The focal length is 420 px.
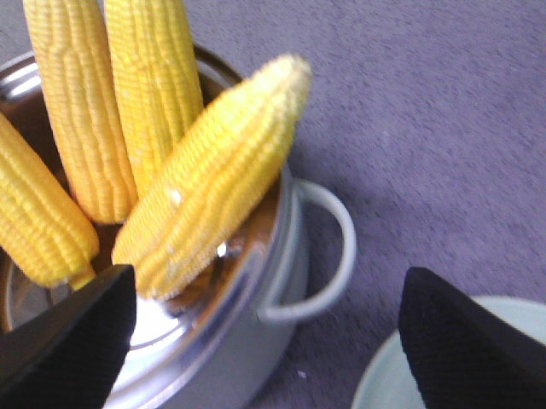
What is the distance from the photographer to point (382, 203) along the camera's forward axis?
0.356 meters

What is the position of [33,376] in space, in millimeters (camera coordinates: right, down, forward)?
(-39, 30, 70)

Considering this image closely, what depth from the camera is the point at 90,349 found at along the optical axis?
3.63 inches

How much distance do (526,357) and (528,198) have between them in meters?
0.309

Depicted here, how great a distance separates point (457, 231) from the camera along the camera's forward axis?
334 millimetres

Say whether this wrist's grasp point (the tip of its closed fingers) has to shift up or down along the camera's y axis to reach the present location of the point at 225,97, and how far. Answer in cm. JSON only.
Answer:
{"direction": "up", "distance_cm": 7.3}

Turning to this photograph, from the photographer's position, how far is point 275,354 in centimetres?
26.1

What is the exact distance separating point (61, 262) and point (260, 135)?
167mm

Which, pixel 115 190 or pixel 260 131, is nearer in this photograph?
pixel 260 131

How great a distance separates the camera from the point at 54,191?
267 millimetres

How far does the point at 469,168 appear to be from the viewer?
361 mm

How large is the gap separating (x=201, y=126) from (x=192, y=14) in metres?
0.370

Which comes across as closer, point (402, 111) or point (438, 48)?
point (402, 111)

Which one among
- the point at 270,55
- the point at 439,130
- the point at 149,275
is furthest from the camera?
the point at 270,55

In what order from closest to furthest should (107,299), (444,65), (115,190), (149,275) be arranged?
1. (107,299)
2. (149,275)
3. (115,190)
4. (444,65)

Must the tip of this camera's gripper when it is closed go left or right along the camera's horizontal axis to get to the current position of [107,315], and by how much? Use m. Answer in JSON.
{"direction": "left", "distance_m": 0.039}

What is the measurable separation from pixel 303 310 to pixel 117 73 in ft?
0.538

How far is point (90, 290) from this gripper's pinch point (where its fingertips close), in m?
0.048

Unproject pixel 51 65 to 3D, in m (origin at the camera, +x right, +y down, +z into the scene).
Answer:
(-0.129, -0.074, 0.247)

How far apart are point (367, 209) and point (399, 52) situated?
0.187 meters

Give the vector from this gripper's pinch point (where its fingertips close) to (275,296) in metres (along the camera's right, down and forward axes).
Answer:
(0.001, 0.021, 0.085)

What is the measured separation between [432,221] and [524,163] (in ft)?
0.313

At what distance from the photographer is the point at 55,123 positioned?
0.263m

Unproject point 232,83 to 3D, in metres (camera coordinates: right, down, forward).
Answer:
(-0.025, -0.068, 0.261)

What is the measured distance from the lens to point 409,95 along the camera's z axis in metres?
0.409

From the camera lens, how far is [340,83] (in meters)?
0.429

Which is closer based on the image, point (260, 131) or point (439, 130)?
point (260, 131)
